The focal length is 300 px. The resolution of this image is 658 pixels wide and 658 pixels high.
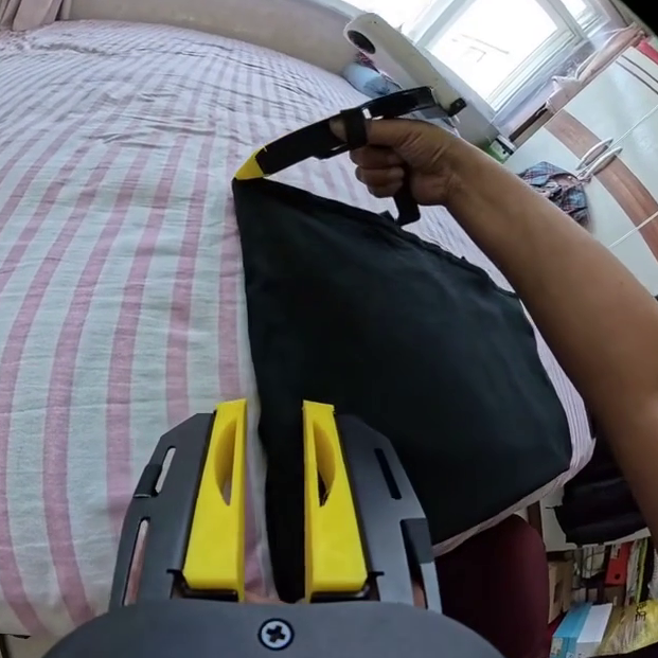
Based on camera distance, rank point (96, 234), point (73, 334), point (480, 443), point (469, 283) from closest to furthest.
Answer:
point (73, 334), point (96, 234), point (480, 443), point (469, 283)

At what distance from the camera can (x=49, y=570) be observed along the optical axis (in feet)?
0.326

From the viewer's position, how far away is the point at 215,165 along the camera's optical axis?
483 millimetres

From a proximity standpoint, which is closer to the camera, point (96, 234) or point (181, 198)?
point (96, 234)

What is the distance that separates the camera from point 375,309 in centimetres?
43.8

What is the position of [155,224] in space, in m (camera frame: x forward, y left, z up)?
(0.342, 0.216, 0.149)

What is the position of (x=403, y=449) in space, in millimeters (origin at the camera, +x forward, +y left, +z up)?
(323, -90, -133)

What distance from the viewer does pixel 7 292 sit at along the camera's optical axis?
7.42 inches

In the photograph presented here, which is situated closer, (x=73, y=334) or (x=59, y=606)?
(x=59, y=606)

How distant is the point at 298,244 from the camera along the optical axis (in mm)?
426

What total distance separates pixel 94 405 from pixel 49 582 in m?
0.154

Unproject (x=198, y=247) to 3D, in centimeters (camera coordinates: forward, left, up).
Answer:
(35.5, 15.9, 11.0)

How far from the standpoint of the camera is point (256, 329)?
31.0 centimetres

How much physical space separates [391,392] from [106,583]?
0.357 metres

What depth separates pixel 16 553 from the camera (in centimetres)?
8.9

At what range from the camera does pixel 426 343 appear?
465 millimetres

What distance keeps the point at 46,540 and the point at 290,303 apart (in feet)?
1.111

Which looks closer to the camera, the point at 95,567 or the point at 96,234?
the point at 95,567

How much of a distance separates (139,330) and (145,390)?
66 millimetres

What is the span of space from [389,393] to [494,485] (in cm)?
25.1

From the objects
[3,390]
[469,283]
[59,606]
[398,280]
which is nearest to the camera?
[59,606]

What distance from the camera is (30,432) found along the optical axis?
143mm

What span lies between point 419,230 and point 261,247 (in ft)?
1.651
